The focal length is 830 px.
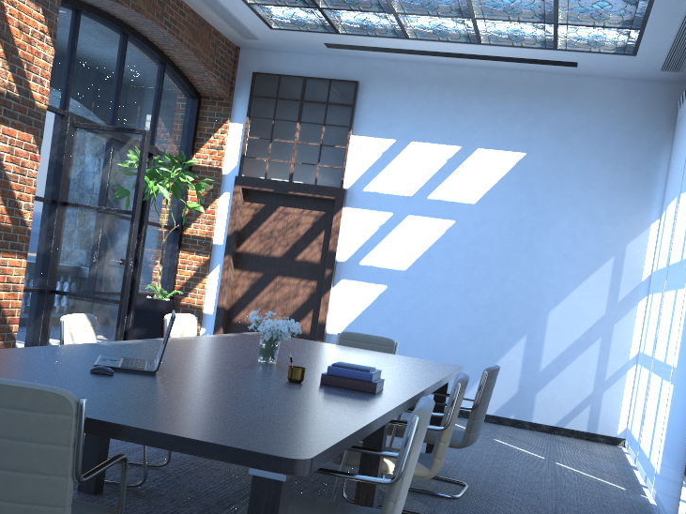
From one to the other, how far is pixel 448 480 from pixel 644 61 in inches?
196

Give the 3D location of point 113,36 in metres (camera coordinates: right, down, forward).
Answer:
(-2.30, -2.20, 8.50)

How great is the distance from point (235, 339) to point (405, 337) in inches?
151

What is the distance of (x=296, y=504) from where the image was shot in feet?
11.2

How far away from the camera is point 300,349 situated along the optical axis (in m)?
6.10

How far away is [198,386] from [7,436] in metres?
1.20

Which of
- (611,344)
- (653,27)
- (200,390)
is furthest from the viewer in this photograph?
(611,344)

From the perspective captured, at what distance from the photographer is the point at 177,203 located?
10.3m

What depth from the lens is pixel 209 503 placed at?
4.62 m

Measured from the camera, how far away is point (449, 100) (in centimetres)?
970

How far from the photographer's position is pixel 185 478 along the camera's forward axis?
5.07m

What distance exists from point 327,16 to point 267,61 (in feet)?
5.76

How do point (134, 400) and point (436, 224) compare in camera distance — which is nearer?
point (134, 400)

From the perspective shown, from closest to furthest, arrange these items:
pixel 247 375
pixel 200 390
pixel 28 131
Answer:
pixel 200 390
pixel 247 375
pixel 28 131

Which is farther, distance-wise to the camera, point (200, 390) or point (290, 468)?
point (200, 390)

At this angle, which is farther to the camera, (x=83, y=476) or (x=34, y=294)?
(x=34, y=294)

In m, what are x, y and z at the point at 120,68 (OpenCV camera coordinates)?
(-2.27, -1.92, 8.67)

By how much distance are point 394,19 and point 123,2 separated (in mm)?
2617

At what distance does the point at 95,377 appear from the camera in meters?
3.41

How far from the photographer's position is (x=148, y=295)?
980 cm

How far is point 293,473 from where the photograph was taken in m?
2.43

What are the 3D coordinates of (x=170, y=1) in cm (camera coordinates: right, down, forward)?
(-175, -258, 862)

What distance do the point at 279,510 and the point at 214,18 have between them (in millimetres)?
7702
